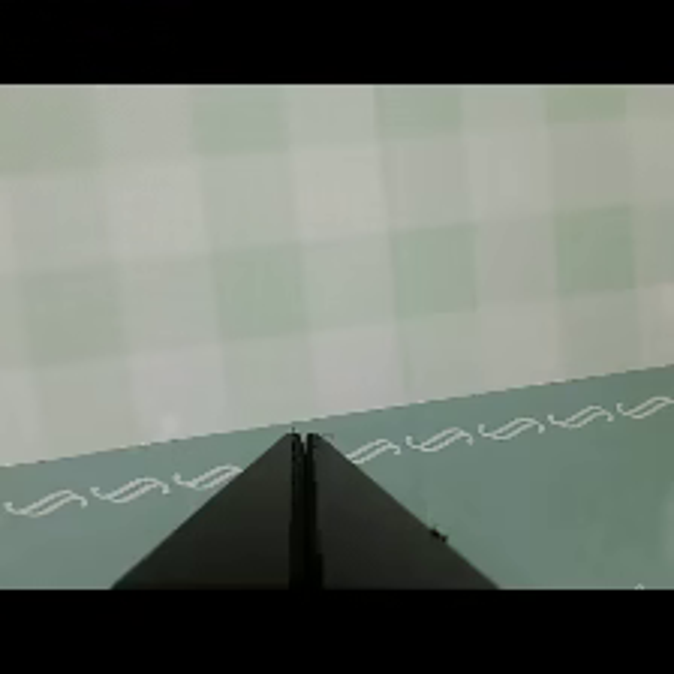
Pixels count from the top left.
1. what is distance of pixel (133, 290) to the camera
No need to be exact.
307 millimeters.
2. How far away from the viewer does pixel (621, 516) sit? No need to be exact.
353 millimeters.
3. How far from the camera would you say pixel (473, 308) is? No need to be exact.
333 millimeters.
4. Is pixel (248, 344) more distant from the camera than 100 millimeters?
Yes.
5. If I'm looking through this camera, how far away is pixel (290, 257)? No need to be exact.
317 millimeters.
